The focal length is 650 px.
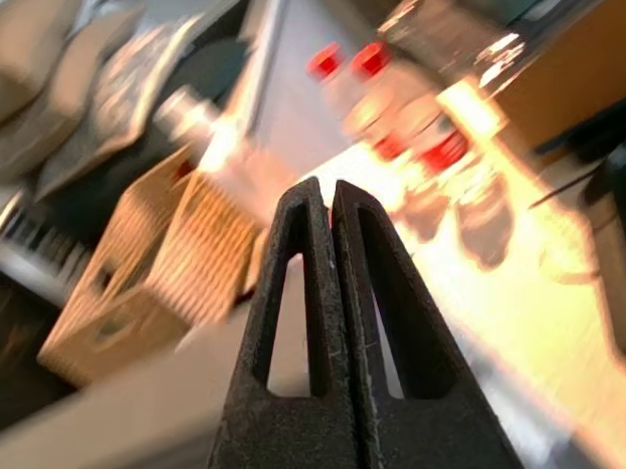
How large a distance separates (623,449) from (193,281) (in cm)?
58.1

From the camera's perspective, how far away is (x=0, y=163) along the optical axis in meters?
1.492

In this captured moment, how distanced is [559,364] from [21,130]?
1.273 m

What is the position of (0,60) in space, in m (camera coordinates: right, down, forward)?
(-0.673, -0.373, 1.340)

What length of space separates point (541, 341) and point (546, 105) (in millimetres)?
240

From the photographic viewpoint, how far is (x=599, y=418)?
515 mm

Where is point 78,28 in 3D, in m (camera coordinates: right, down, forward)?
(-0.566, -0.496, 1.514)

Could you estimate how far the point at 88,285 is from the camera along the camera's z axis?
1.072m

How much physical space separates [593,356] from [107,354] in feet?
2.235

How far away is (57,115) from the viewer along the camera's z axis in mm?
1407

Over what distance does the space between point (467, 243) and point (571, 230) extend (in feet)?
0.392

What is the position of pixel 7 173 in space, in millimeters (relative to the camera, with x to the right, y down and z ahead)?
(-739, -148, 1511)

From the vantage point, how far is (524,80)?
65.3 cm

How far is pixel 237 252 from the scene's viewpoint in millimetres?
987

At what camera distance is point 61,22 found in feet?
4.835

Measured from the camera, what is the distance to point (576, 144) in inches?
27.23

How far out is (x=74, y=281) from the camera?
108.9 cm
